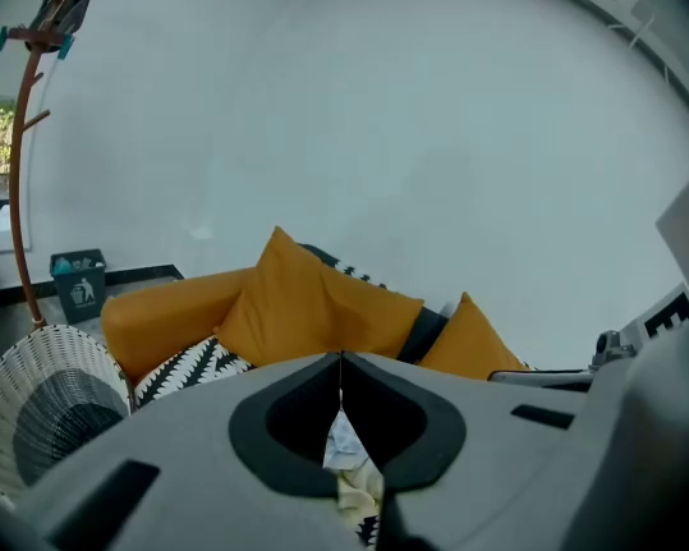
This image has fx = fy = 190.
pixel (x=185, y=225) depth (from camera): 904 mm
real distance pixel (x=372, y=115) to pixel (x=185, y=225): 1139 mm
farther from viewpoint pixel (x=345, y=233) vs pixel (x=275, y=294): Pixel (x=345, y=233)
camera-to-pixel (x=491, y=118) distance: 461 mm
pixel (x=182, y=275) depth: 1000 mm
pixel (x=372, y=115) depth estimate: 584 mm
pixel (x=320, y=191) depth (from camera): 703 mm
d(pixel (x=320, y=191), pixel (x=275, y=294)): 447 mm
